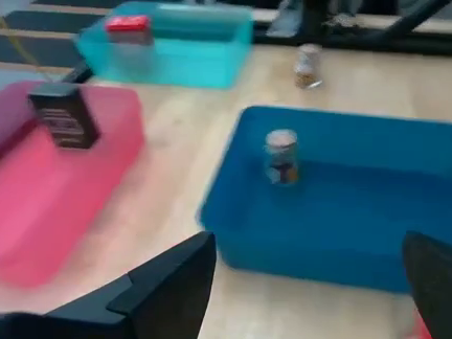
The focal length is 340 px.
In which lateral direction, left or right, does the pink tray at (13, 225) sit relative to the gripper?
Left
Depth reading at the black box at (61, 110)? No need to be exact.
40 cm
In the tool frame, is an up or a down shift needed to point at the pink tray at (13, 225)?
Down
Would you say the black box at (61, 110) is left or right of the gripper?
Left
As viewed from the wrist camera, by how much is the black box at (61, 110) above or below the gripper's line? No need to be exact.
1 cm up
